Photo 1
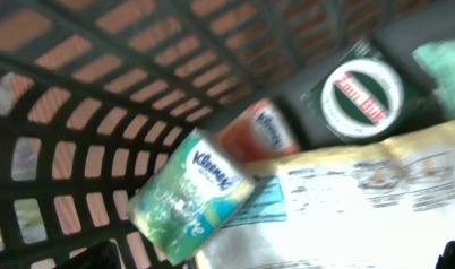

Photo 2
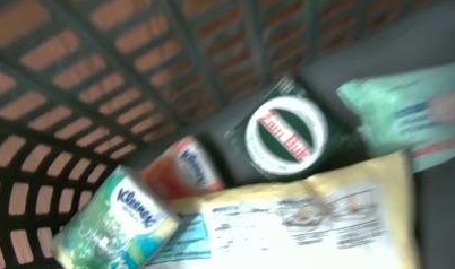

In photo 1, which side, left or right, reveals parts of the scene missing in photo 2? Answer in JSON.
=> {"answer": "left"}
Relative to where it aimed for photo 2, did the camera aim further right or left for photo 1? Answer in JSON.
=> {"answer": "left"}
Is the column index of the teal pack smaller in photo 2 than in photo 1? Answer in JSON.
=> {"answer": "yes"}
